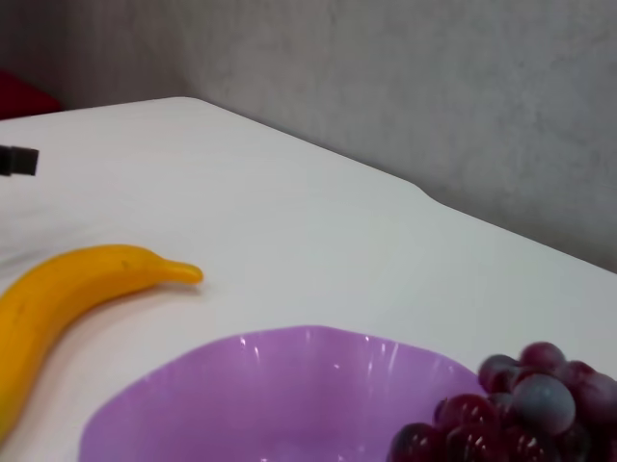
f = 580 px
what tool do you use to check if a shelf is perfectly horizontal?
a spirit level
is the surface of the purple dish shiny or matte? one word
shiny
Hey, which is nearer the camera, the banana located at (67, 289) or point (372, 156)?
The banana located at (67, 289) is closer to the camera.
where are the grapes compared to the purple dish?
the grapes are at the right side of the purple dish, overlapping its edge.
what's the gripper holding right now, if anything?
it doesn't look like it's holding anything in view.
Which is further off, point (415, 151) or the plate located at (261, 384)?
My answer is point (415, 151).
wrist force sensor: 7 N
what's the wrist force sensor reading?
7 newtons
